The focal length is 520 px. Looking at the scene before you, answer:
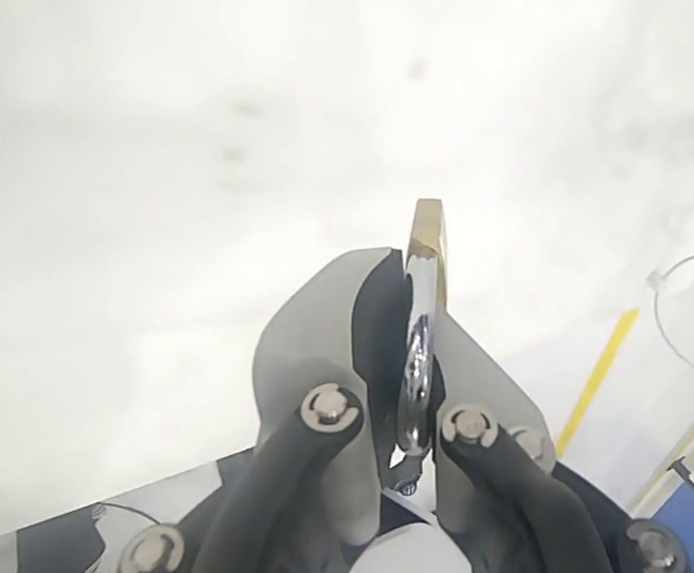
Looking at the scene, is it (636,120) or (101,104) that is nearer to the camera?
(101,104)

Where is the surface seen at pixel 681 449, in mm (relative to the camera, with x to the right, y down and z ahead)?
(2563, 1251, 3587)

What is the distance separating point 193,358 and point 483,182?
0.543 feet

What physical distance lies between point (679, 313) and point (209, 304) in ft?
7.660

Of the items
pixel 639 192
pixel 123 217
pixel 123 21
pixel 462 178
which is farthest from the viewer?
pixel 639 192

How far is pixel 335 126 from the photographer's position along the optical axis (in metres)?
0.202

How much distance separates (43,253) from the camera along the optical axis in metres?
0.194

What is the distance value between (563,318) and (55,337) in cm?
32.5

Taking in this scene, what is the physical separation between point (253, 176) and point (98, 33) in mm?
67

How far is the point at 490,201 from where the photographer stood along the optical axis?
0.263 m

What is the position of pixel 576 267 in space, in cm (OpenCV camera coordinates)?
(15.8, -1.3, 33.8)

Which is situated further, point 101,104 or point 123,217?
point 123,217

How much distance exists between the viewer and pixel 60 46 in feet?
0.508

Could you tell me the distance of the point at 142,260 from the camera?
21.0 centimetres

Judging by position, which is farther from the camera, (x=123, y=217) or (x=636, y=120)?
(x=636, y=120)

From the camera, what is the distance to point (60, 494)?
11.32 inches

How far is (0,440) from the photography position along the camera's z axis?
9.65 inches

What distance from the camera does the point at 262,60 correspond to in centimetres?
17.6

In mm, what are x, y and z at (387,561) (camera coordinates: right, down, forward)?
(45, 312, 568)

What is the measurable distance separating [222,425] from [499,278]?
18.5 cm

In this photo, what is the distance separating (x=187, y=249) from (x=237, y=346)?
2.59 inches

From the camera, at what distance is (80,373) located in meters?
0.237

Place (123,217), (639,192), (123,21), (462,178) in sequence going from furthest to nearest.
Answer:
1. (639,192)
2. (462,178)
3. (123,217)
4. (123,21)
